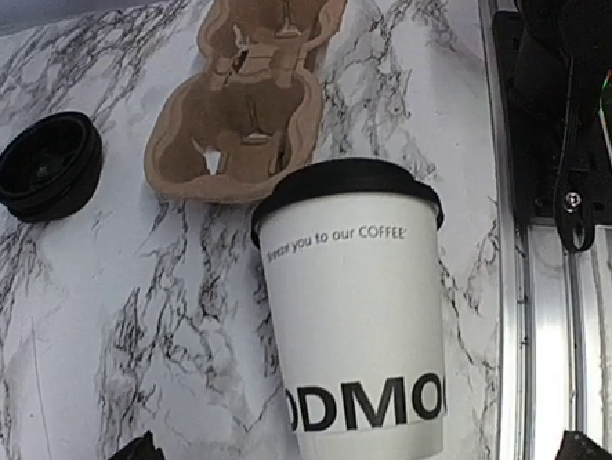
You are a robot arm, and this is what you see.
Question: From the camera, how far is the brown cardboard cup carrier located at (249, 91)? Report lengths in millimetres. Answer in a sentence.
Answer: Its depth is about 291 millimetres.

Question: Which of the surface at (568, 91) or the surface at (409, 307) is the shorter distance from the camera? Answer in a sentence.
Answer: Pretty sure it's the surface at (409, 307).

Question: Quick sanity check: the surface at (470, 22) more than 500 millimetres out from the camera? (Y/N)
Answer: N.

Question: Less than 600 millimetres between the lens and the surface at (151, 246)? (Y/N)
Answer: Y.

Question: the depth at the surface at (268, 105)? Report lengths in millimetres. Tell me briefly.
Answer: Close to 295 millimetres.

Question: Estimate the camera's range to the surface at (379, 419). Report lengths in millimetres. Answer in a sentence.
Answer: It's roughly 161 millimetres from the lens.

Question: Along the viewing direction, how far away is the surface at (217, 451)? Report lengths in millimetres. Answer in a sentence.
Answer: The depth is 223 millimetres.

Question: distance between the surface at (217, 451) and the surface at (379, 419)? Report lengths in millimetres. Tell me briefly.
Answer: Approximately 107 millimetres.

